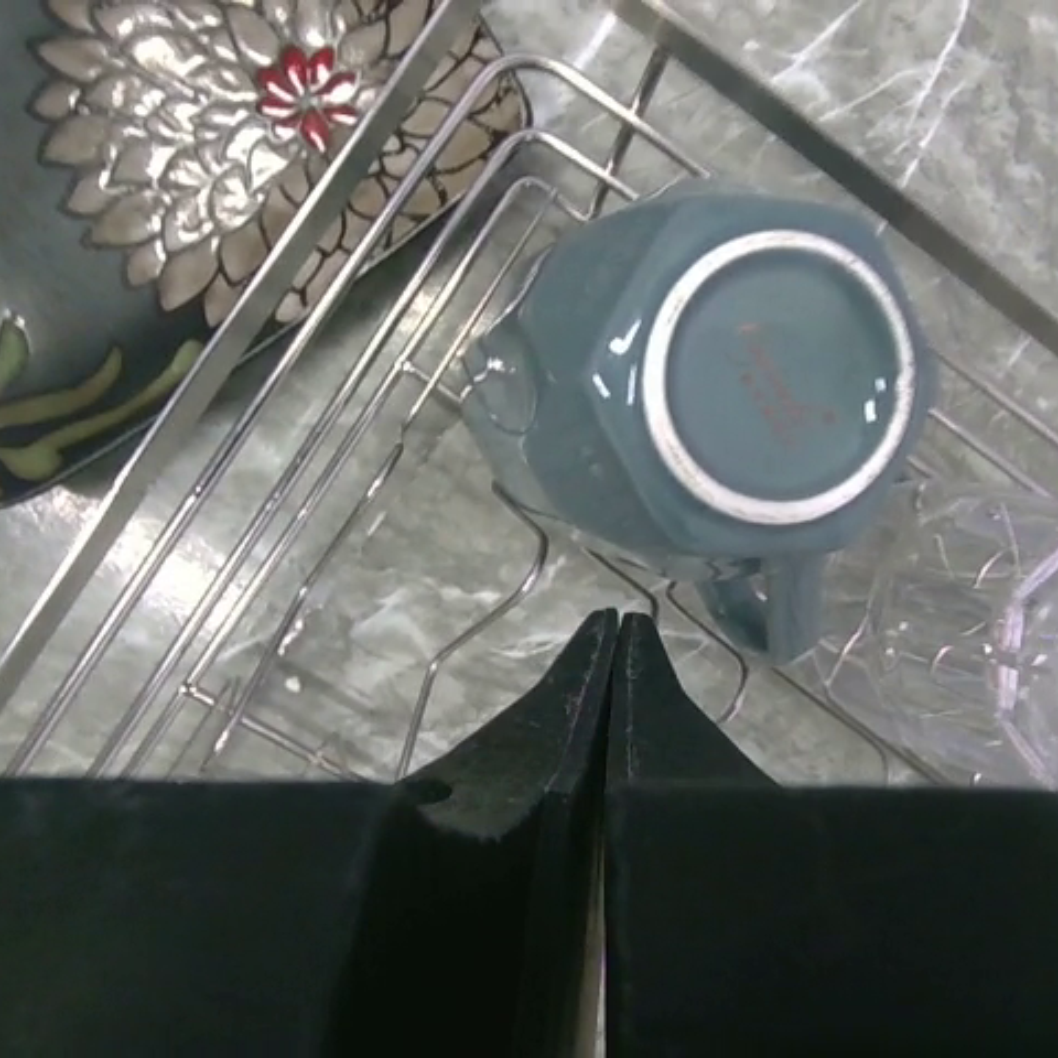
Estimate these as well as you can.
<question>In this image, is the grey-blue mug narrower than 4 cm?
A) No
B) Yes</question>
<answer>A</answer>
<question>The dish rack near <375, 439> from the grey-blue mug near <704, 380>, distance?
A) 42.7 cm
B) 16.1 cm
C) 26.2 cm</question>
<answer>B</answer>
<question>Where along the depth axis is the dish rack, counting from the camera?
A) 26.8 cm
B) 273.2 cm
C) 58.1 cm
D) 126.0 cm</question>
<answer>A</answer>
